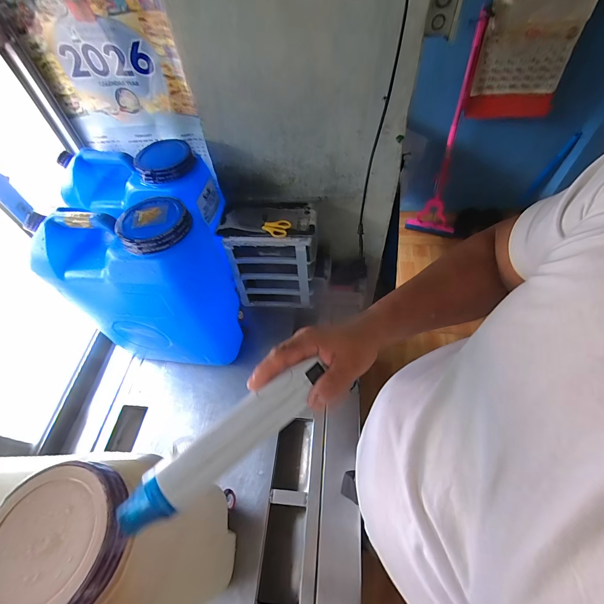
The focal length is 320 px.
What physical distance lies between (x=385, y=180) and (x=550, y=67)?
1.575 metres

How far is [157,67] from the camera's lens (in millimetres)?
649

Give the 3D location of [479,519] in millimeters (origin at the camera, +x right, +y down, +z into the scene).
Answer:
(128, 158, 228)

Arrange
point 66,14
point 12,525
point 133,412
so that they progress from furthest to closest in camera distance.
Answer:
point 133,412 > point 66,14 > point 12,525

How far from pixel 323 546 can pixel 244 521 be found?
0.764 feet

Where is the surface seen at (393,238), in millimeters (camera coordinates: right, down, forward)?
(273, -191, 945)

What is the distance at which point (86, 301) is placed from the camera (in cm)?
63.3

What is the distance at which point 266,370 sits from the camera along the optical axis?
30.7 centimetres

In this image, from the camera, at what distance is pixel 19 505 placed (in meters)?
0.285

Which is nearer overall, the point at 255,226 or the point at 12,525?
the point at 12,525

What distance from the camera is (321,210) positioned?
835 mm

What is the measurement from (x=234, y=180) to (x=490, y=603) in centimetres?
82.5

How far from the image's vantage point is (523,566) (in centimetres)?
17.8

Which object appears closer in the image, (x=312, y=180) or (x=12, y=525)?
(x=12, y=525)

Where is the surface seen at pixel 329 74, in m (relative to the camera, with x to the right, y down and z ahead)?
(0.050, -0.420, 0.584)

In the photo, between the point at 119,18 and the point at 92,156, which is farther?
the point at 92,156

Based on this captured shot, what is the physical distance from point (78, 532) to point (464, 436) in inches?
13.32

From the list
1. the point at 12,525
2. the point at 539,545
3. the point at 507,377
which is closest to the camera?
the point at 539,545

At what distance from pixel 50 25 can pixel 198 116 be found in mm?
303

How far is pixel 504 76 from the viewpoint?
1.578 meters

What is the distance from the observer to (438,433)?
11.60 inches

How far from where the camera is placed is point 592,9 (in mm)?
1359

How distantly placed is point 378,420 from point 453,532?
0.150m
